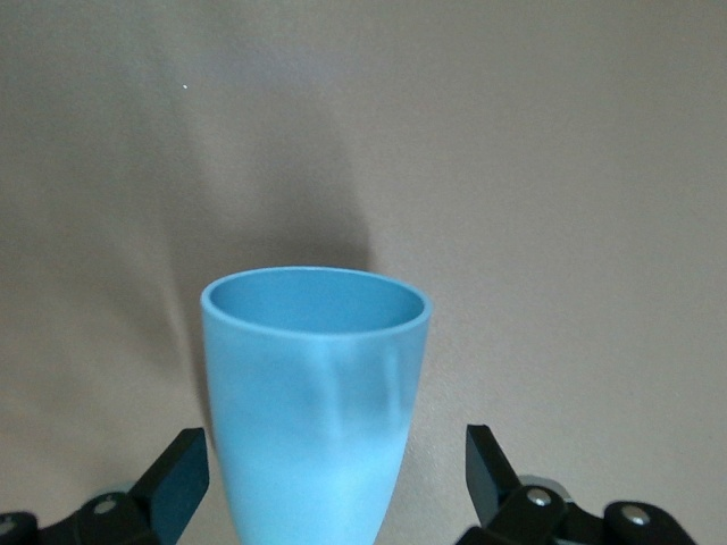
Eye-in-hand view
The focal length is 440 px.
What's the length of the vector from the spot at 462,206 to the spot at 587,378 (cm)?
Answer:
11.3
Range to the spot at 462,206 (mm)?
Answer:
191
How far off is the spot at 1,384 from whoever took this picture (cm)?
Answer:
16.7
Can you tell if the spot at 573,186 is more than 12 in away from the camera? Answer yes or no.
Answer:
no
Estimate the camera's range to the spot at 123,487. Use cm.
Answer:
18.3
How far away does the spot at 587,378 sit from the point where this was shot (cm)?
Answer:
22.1
